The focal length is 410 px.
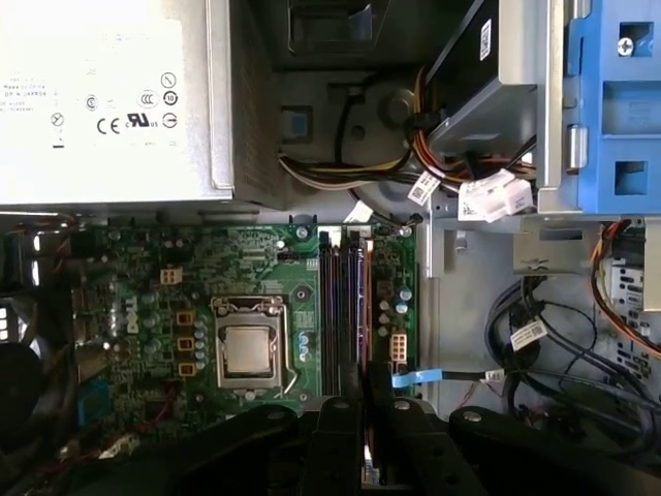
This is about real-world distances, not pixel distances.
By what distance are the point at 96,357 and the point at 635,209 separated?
0.322 m

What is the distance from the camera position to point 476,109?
0.168 m

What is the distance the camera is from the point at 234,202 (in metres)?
0.157

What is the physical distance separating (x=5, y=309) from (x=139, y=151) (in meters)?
0.121

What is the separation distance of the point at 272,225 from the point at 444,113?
5.35 inches

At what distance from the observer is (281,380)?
0.953 ft

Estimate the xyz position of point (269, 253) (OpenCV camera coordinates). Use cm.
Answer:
(-4.3, 0.1, 28.6)

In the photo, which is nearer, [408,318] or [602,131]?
[602,131]

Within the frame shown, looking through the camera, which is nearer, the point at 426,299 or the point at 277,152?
the point at 277,152

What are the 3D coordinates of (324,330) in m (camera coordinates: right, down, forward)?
(-0.004, 0.054, 0.285)

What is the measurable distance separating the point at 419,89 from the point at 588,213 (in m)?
0.145

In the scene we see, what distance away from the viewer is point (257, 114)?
0.195 m

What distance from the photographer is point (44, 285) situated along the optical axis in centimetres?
21.7

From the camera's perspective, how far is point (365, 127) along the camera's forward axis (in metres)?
0.290

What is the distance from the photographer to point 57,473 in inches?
10.14

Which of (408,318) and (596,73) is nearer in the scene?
(596,73)

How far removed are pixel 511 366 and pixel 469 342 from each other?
38 millimetres

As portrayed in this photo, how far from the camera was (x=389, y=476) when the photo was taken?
106mm

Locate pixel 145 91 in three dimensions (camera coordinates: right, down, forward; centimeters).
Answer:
(-6.4, -5.5, 13.9)

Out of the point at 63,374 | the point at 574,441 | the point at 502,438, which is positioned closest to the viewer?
the point at 502,438

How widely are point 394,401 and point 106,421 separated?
0.262 meters

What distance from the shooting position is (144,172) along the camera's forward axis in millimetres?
141

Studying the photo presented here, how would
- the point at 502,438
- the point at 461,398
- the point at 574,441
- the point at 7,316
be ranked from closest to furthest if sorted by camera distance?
the point at 502,438 < the point at 7,316 < the point at 574,441 < the point at 461,398
